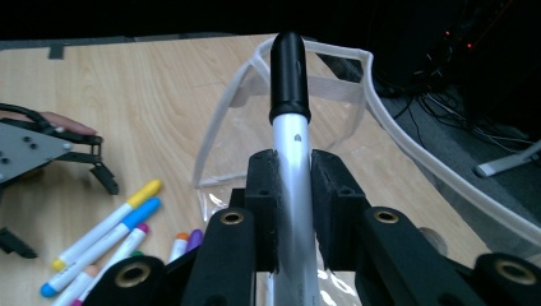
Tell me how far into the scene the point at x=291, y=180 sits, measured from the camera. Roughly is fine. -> 10 cm
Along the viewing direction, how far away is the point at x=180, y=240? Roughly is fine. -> 31 cm
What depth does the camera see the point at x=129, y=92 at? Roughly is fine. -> 46 cm
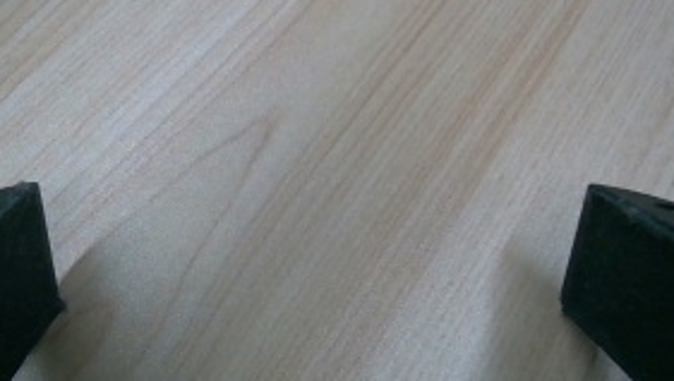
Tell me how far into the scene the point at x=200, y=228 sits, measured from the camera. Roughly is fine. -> 10 cm
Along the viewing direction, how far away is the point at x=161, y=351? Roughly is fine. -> 9 cm
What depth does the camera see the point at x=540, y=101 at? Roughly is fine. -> 12 cm
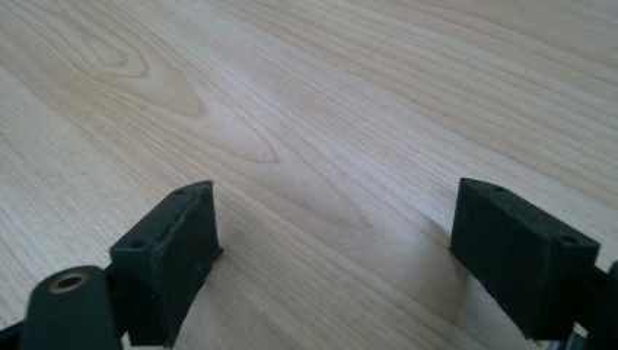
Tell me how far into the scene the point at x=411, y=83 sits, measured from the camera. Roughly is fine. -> 14 cm
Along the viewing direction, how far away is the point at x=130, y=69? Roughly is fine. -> 15 cm
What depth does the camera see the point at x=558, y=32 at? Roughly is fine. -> 16 cm
